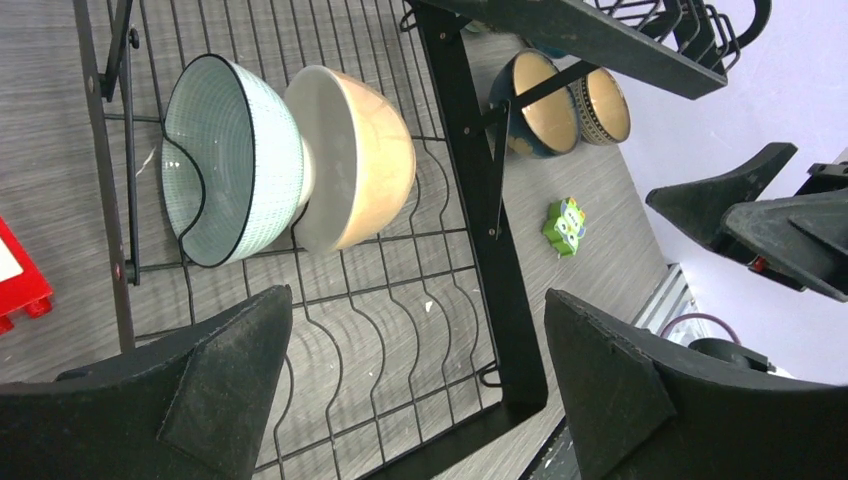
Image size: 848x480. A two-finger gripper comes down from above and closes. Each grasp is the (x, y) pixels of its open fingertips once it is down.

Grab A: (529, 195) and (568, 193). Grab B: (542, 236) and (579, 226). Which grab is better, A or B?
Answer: B

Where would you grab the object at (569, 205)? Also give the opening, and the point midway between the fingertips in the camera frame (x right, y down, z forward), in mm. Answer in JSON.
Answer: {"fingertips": [[556, 195], [566, 261]], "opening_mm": 86, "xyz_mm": [174, -19, 545]}

